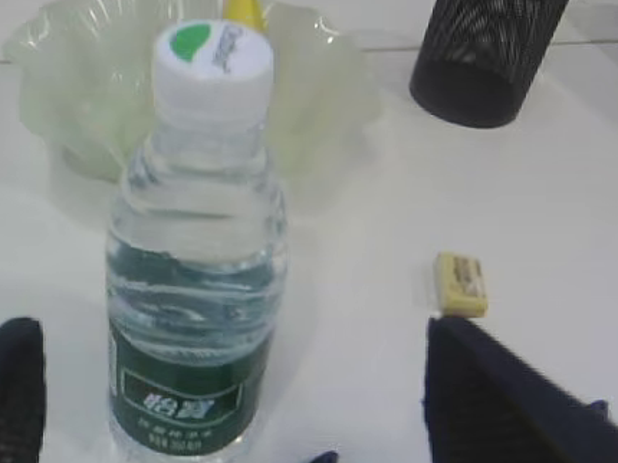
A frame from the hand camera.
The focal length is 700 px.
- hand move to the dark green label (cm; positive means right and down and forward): -1.4, 7.6, 9.1
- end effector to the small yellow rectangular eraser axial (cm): 21.7
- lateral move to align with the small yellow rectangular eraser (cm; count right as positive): 11.7
